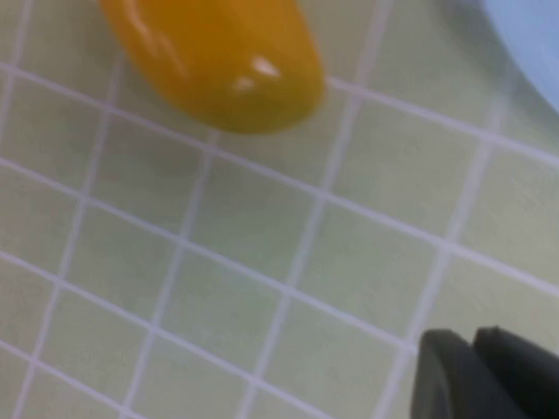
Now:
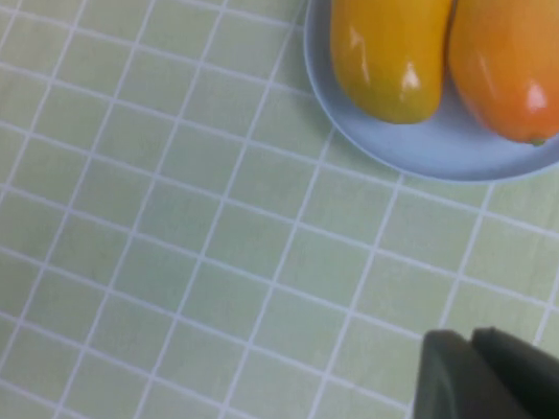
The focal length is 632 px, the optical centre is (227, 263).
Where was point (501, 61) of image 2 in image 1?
out of view
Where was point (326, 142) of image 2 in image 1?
[488, 80]
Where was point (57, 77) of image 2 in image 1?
out of view
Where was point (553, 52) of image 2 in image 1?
out of view
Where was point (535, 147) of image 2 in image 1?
out of view
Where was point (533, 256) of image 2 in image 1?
out of view
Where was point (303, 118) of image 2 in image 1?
[449, 36]
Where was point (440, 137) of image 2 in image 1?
out of view
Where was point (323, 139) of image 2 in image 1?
[483, 74]
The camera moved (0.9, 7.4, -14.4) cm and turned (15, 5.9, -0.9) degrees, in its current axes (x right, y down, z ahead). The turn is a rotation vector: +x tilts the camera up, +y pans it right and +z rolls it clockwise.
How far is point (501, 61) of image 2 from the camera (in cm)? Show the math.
Match in image 1: out of view, so can't triangulate
Depth by eye ≈ 32.2 cm
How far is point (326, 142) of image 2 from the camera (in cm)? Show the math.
Match in image 1: (488, 80)
Lens distortion: small
With the camera's turn undone = (488, 80) rotated by (-15, -5.9, 0.9) degrees = (408, 257)
Parallax in y = 257 - 142 = 115 px
Pixels from centre = 257 - 263 = -6 px
Depth = (focal length · move down - pixels from centre · move ahead) / parallax = (632 · 7.4 - (-6) · (-14.4)) / 115 = (4676.8 - 86.4) / 115 = 4590.4 / 115 = 39.9 cm
